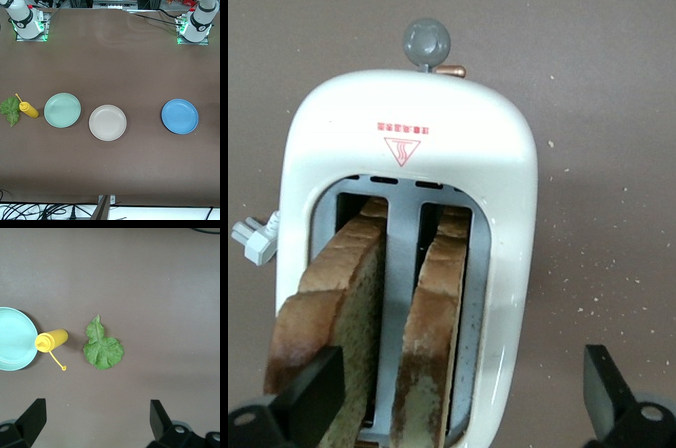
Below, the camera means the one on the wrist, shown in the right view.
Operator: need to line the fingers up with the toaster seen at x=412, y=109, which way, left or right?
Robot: left
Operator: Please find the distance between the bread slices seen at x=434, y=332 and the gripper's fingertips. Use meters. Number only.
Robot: 0.026
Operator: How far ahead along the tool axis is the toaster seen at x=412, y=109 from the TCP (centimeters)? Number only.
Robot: 3.1
